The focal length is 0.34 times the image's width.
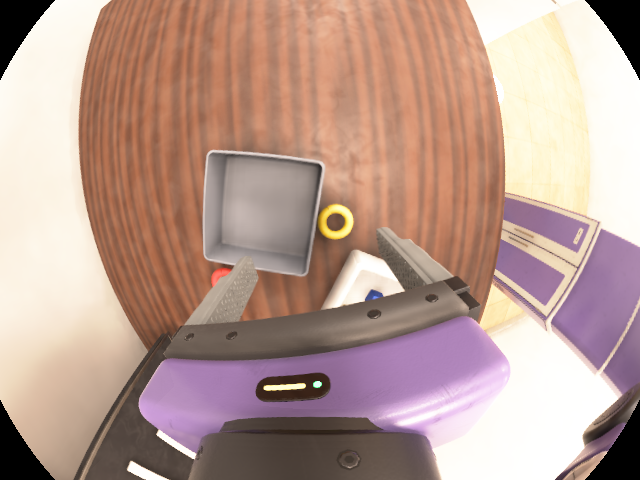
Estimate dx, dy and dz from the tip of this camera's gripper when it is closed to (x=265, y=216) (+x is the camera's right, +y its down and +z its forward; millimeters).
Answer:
(-83, -51, 153)

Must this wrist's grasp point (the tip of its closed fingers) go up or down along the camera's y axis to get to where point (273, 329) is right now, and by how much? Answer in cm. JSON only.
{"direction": "down", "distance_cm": 1.8}

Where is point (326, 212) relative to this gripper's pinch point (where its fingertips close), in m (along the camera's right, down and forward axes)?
(0.014, -0.055, 0.145)

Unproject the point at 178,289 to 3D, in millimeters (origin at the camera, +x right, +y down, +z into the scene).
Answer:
(-306, 107, 389)

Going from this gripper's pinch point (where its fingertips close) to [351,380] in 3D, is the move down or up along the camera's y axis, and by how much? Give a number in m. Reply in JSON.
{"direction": "down", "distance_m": 0.020}

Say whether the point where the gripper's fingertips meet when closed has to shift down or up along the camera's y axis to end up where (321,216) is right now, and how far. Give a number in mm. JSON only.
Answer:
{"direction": "up", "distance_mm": 49}

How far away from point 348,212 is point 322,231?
0.051 m

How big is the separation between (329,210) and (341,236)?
4.7cm

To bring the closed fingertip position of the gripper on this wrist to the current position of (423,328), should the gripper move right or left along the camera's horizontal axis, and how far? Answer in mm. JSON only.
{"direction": "right", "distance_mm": 35}

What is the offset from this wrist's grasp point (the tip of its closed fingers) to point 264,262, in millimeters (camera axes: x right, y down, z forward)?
(-79, 21, 130)

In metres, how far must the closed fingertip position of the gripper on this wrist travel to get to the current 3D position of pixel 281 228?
0.174

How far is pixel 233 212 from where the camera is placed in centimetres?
33.5

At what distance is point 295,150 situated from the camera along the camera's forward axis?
1.020 feet

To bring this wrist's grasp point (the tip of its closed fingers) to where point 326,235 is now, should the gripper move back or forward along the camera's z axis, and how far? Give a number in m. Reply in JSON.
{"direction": "forward", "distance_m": 0.158}

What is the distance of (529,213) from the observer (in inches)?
27.91

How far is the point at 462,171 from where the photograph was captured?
12.65 inches

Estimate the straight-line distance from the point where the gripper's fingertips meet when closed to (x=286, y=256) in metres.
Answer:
0.173

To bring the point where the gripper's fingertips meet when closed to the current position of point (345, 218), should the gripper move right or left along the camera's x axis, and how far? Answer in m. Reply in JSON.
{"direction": "right", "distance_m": 0.045}

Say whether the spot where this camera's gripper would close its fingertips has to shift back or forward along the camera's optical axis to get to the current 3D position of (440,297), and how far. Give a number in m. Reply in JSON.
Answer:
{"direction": "back", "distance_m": 0.122}

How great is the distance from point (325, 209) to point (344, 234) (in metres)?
0.050
